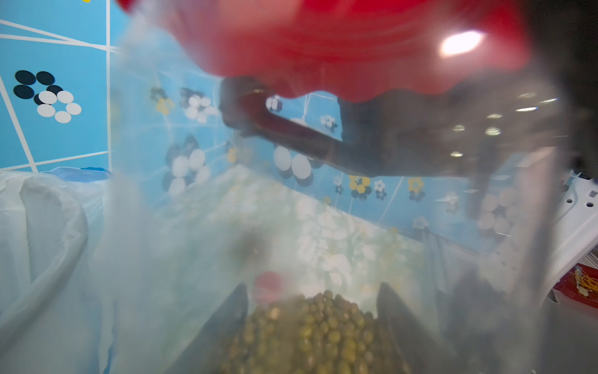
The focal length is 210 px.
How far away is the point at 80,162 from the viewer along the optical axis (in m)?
0.434

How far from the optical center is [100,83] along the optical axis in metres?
0.424

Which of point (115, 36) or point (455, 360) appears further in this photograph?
point (115, 36)

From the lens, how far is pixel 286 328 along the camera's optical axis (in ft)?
0.261

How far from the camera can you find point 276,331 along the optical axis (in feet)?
0.257

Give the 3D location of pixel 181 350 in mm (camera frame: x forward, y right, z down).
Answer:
(187, -114, 147)

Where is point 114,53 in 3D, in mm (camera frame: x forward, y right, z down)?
(427, -401, -234)

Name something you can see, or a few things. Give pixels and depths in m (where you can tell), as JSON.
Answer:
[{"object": "clear wall", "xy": [193, 210]}, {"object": "moldy mung beans", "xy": [310, 330], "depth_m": 0.077}]

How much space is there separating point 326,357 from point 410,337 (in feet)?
0.093

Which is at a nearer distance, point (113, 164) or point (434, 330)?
point (434, 330)

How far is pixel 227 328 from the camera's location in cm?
7.4

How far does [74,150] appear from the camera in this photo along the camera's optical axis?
1.381 feet

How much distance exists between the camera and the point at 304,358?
70 millimetres

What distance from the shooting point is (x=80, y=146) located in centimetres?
42.7

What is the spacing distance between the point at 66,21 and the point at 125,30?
89mm

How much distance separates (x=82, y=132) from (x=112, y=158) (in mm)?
73

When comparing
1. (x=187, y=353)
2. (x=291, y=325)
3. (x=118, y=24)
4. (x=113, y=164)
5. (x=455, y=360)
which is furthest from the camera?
(x=113, y=164)
